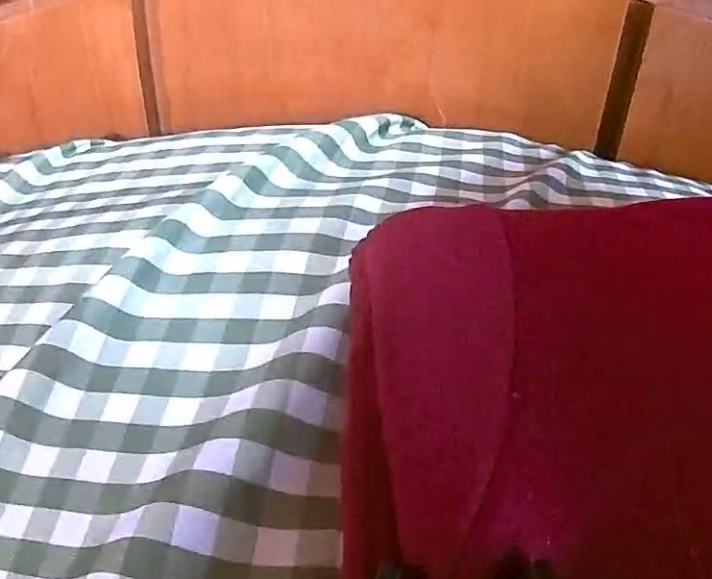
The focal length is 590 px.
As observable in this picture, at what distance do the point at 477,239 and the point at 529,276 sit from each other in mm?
26

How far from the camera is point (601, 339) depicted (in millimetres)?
170

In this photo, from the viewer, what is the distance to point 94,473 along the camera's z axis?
207 mm

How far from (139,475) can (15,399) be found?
7.3cm

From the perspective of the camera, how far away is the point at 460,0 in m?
0.42

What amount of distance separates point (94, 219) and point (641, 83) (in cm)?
41.9

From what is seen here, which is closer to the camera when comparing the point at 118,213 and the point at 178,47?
the point at 118,213

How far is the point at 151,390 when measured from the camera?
23.9cm

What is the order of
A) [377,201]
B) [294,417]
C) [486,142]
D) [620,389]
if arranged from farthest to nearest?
[486,142] → [377,201] → [294,417] → [620,389]

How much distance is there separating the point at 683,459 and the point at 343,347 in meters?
0.15

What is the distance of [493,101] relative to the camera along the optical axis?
47.1cm

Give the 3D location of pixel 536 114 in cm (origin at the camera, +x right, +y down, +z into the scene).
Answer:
(14.4, -15.3, 47.1)

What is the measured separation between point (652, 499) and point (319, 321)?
0.16 m

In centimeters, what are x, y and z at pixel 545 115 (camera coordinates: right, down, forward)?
(15.1, -15.3, 46.9)

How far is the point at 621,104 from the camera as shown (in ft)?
1.47

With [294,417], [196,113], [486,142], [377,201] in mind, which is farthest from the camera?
[196,113]

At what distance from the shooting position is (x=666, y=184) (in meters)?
0.40

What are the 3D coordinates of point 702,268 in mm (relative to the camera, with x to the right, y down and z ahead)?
(123, -13, 188)

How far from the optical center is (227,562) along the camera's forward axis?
175mm

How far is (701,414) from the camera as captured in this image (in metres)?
0.14

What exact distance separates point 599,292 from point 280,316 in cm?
14.1

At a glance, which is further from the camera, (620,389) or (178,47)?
(178,47)
